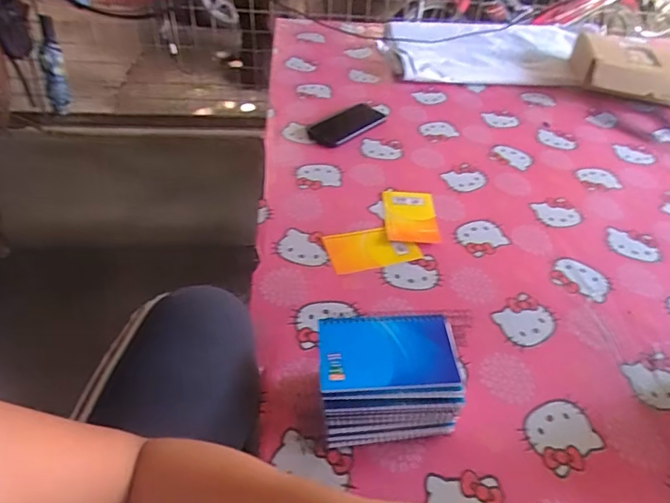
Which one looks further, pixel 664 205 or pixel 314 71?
pixel 314 71

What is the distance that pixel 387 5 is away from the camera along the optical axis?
1.428 m

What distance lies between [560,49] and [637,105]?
33.8 centimetres

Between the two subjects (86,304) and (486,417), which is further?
(86,304)

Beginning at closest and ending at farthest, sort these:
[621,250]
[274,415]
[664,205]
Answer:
[274,415], [621,250], [664,205]

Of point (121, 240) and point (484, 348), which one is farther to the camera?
point (121, 240)

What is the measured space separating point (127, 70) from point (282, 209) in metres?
1.201

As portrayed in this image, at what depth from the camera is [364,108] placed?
1010 millimetres

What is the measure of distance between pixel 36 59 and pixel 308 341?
1.367 m

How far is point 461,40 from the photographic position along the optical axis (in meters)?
1.254

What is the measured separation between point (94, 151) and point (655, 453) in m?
1.632

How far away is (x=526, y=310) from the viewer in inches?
25.29

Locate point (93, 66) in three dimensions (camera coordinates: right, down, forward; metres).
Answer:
(-0.798, -0.615, 1.694)

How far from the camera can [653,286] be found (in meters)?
0.685

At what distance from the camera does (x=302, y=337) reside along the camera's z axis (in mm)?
598

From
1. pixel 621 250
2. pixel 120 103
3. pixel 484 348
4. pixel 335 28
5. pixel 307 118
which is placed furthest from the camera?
pixel 120 103

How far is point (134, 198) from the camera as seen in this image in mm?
1721

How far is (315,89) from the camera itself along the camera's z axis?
3.535 feet

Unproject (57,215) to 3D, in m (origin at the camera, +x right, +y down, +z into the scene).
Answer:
(-0.938, -0.121, 1.746)

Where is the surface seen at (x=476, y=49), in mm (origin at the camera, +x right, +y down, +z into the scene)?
(376, -536, 1281)

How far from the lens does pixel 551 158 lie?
93.7 cm

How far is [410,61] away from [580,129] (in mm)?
411

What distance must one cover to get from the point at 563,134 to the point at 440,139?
272 millimetres
